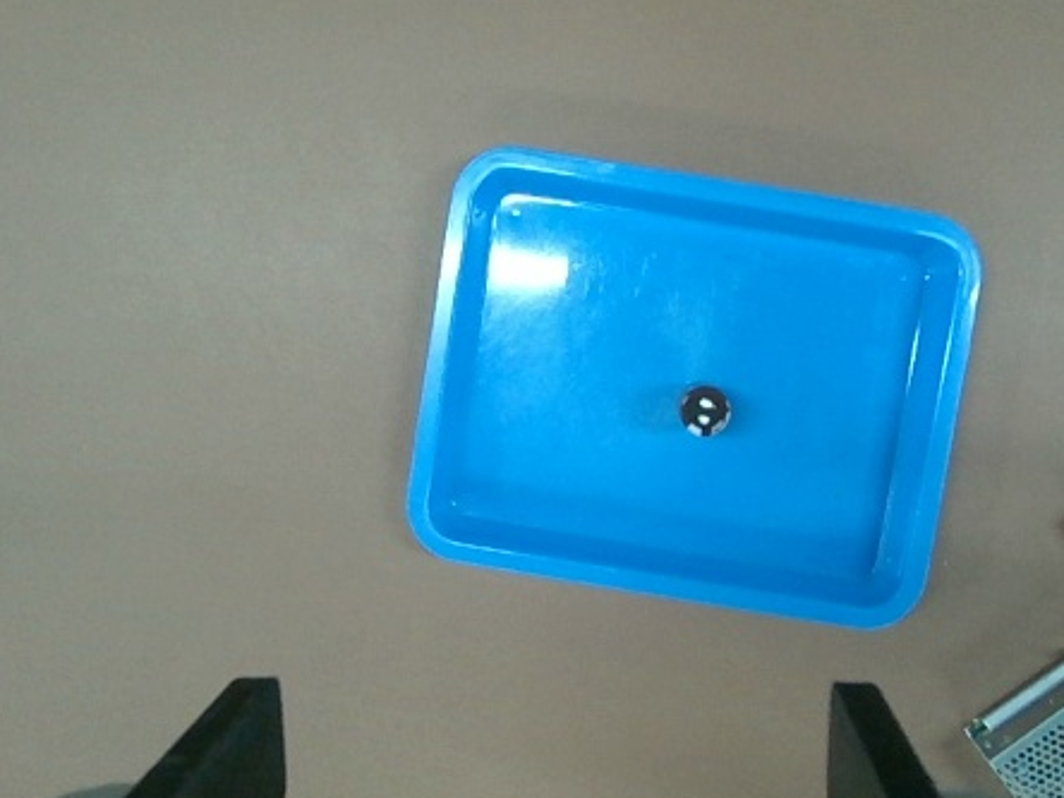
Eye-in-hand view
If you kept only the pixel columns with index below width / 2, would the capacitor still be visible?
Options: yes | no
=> no
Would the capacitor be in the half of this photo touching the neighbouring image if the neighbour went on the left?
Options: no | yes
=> no
